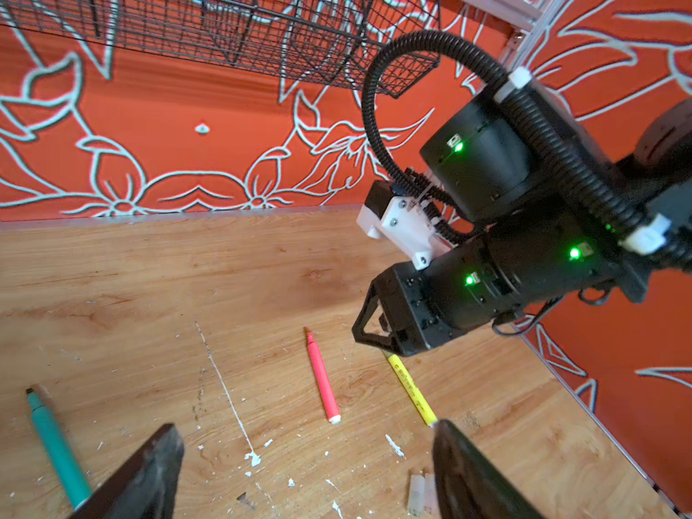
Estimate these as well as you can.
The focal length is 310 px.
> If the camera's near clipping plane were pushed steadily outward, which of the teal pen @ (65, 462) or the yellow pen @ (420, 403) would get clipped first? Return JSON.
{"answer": "the teal pen"}
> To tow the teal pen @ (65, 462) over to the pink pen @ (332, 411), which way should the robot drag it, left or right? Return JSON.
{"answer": "right"}
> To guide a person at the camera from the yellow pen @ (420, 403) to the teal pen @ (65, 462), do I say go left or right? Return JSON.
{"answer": "left"}
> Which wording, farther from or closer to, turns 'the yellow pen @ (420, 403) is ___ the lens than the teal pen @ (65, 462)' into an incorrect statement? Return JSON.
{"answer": "closer to"}
